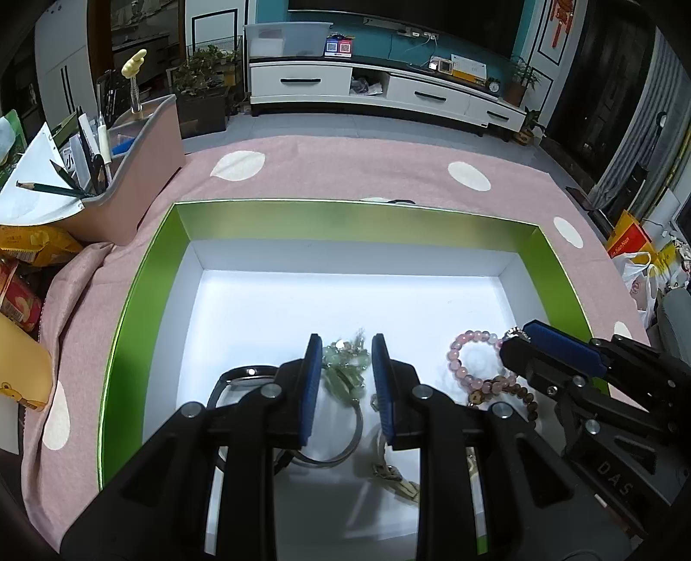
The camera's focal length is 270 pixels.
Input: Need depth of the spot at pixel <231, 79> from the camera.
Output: About 123.3 centimetres.
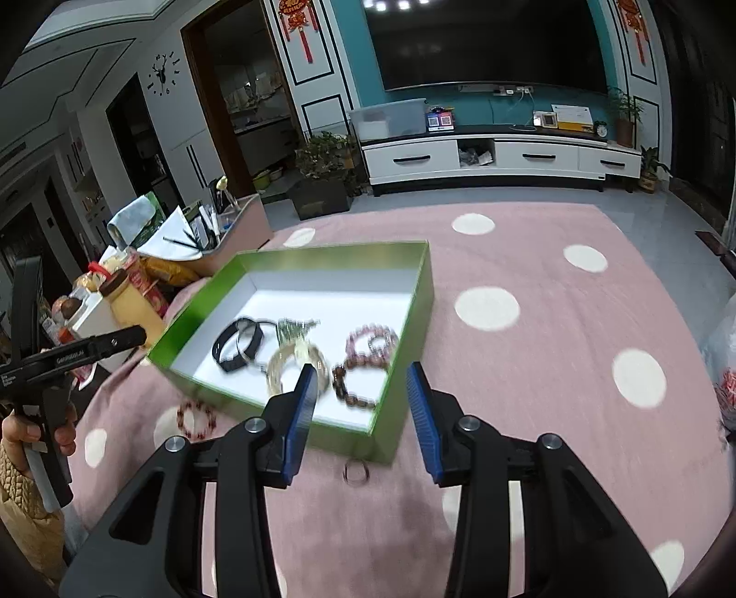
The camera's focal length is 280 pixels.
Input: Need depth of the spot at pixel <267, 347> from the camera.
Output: About 32.6 centimetres.
